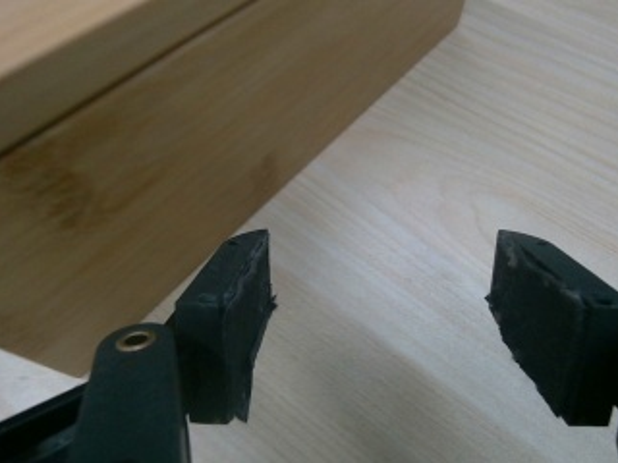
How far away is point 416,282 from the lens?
0.143 meters

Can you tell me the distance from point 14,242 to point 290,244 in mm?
83

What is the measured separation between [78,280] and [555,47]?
237mm

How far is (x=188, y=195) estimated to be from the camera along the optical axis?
123 millimetres

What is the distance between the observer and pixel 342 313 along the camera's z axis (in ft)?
0.455

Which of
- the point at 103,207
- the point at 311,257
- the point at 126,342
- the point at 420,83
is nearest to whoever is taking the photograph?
the point at 126,342

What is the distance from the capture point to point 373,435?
12.0 centimetres

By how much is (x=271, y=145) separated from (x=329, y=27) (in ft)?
0.135

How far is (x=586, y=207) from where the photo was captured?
0.157 m

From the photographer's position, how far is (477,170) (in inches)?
6.59

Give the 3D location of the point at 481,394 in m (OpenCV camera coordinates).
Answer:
(0.053, 0.050, 0.124)

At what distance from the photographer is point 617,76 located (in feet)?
0.641

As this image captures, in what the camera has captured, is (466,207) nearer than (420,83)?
Yes

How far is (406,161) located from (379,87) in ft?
0.124

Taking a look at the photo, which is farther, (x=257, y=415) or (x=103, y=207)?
(x=257, y=415)

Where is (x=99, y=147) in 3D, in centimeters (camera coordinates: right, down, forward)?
(-4.3, -1.7, 9.1)

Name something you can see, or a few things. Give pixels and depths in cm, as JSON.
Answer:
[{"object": "box", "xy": [128, 164], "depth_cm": 9.9}]

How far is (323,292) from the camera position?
5.62 inches
